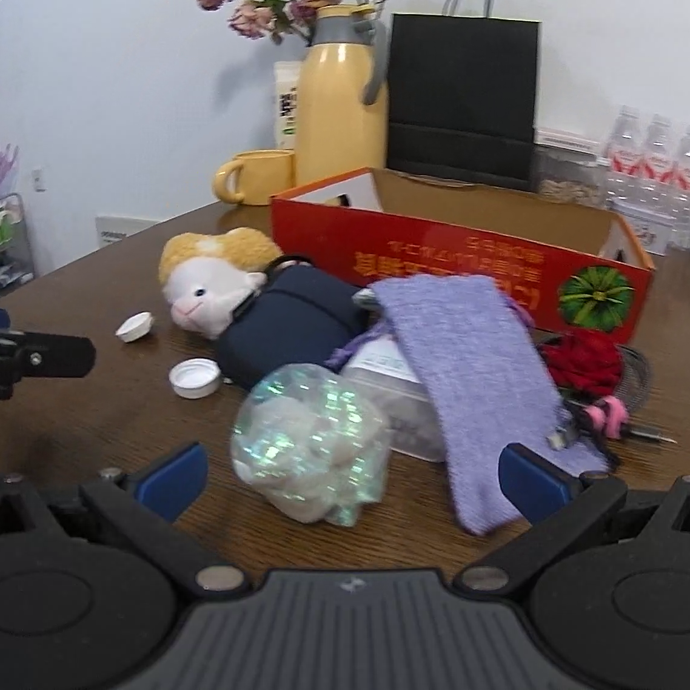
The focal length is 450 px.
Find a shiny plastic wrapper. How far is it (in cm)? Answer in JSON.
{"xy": [311, 442], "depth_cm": 15.7}
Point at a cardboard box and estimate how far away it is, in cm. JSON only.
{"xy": [573, 264], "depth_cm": 30.5}
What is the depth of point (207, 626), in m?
0.045
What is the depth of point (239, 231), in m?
0.359
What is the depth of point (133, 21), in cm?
88.8
